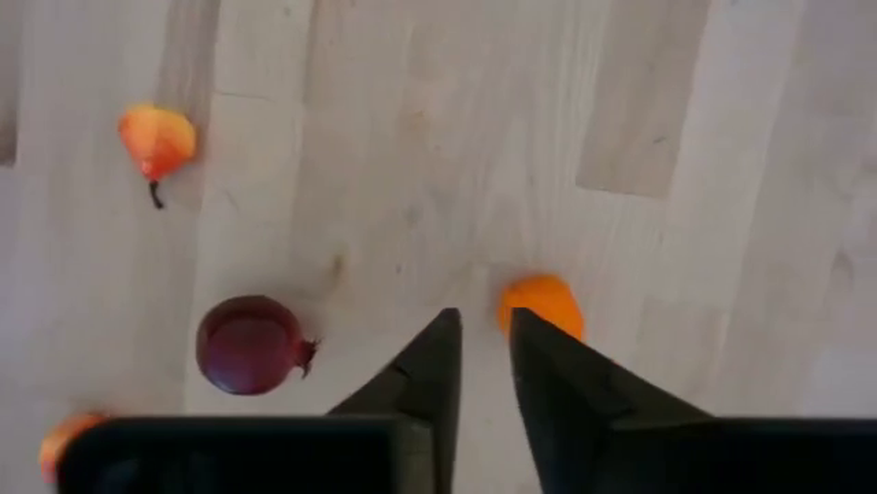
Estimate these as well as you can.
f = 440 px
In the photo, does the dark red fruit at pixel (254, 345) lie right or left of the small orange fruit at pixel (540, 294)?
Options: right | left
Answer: left
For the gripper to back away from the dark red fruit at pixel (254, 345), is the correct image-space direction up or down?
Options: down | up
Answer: up
